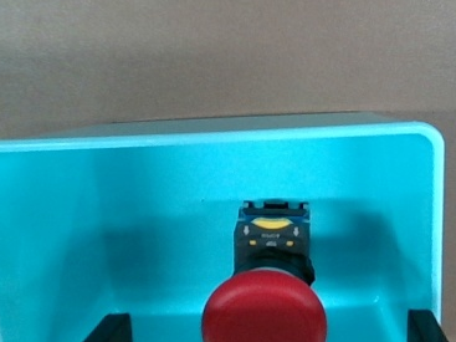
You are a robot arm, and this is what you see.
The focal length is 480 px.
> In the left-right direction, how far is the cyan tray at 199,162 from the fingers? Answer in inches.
1.4 in to the left
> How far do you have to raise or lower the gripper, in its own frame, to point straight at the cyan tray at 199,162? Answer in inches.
1.9 in up
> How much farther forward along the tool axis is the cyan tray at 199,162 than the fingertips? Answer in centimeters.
Approximately 5.0 cm
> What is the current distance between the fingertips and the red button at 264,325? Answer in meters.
Approximately 0.025 m
